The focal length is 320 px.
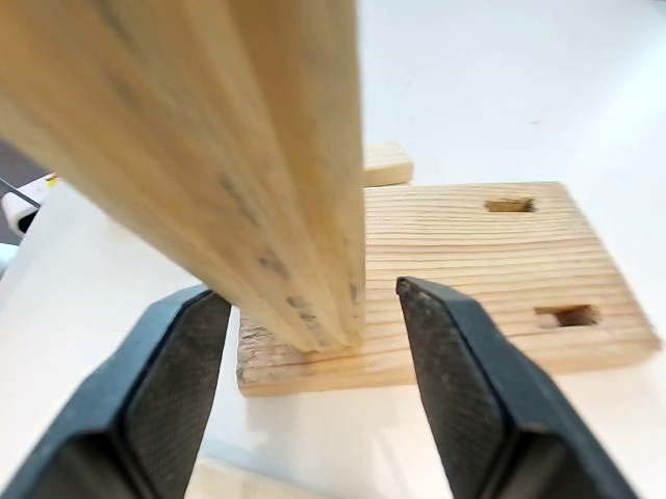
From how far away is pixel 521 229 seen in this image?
0.187 m

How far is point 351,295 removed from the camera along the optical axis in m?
0.101

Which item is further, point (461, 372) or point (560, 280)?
point (560, 280)

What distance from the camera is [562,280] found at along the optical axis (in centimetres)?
16.8

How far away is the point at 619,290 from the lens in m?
0.165

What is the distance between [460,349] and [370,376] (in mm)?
91

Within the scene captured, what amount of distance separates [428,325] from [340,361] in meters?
0.075

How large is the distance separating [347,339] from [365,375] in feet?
0.078

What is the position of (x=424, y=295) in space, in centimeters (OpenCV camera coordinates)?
(2.5, 0.7, 8.3)

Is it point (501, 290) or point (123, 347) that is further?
point (501, 290)

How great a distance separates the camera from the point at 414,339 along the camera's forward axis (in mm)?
92

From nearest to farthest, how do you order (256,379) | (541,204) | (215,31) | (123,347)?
1. (215,31)
2. (123,347)
3. (256,379)
4. (541,204)

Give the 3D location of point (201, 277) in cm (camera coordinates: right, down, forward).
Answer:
(-3.0, 0.2, 7.4)

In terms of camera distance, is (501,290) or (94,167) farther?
(501,290)

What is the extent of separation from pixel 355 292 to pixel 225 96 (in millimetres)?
70

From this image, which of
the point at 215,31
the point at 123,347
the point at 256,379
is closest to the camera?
the point at 215,31

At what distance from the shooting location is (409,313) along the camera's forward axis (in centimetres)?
9.4

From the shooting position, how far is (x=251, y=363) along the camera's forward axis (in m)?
0.146

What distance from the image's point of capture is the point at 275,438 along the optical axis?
0.147 metres

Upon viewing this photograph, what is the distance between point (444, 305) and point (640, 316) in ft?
0.514

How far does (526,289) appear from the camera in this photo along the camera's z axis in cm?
16.6

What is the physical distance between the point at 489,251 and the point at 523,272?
0.020 metres

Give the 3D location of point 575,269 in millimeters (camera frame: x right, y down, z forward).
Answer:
(135, 1, 172)
